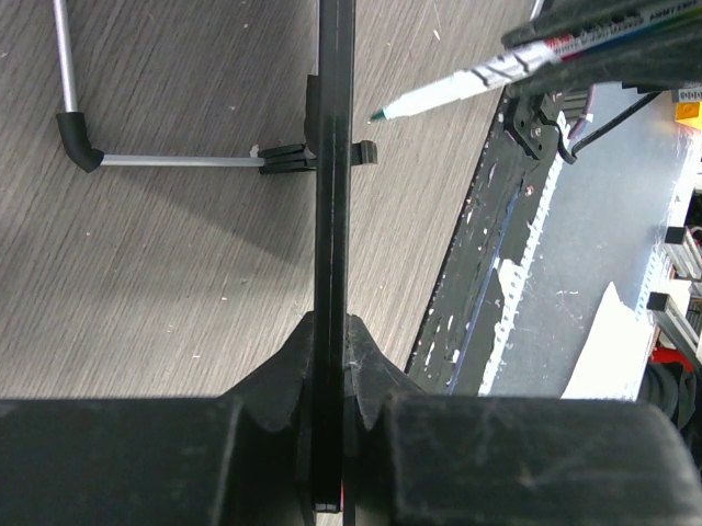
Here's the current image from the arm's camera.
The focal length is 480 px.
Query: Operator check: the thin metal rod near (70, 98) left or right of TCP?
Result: left
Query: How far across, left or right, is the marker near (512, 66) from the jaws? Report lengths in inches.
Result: 2.6 inches to the right
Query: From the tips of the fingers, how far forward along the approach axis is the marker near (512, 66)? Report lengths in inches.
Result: around 3.3 inches
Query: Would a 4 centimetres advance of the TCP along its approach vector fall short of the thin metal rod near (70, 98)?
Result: yes
